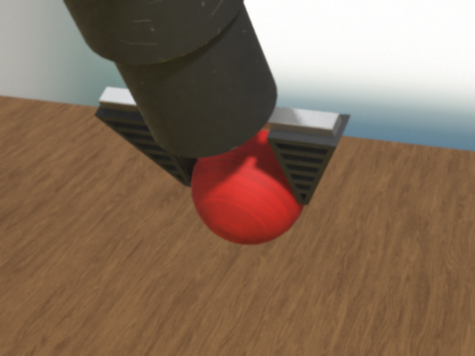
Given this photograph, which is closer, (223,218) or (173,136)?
(173,136)

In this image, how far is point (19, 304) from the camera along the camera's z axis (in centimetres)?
296.3

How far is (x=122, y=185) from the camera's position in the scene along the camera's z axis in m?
3.881

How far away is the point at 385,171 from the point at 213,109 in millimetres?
3726

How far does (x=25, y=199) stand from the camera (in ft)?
12.128

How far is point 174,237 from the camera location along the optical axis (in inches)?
136.27

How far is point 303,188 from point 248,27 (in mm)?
92

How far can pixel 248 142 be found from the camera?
567 millimetres

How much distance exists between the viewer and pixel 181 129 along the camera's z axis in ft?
1.678

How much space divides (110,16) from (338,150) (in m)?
3.975

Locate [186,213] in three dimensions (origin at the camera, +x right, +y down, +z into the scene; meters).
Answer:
(-0.154, 0.107, 3.664)

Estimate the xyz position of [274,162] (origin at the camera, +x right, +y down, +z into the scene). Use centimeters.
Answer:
(1.7, -0.7, 56.2)

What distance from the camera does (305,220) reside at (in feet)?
12.026

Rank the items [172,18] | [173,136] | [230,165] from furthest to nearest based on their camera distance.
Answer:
[230,165] → [173,136] → [172,18]

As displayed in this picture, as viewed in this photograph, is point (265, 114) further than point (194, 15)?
Yes

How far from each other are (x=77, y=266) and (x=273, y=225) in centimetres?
269.2

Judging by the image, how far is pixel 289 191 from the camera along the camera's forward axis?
565mm

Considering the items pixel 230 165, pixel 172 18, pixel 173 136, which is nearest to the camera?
pixel 172 18

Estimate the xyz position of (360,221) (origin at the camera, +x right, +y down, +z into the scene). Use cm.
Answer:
(37.6, 13.3, 368.9)

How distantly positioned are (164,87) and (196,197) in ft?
0.314

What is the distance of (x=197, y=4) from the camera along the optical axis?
0.457m

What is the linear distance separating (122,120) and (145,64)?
86 millimetres

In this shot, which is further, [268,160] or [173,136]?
[268,160]
